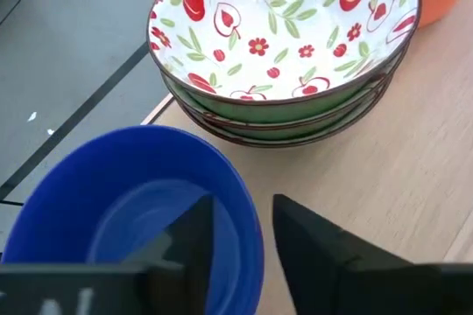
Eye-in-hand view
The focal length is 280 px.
Left of the end effector or right of it, where's the blue mini bowl located at <138, 219>?

Left

How far is the blue mini bowl located at <138, 219> in front of your fingers, counting only the gripper's forward direction? Use inches. No need to be exact.

Approximately 2 inches

Up or down, going by the wrist camera, to point the end effector at the blue mini bowl located at <138, 219>?

Down

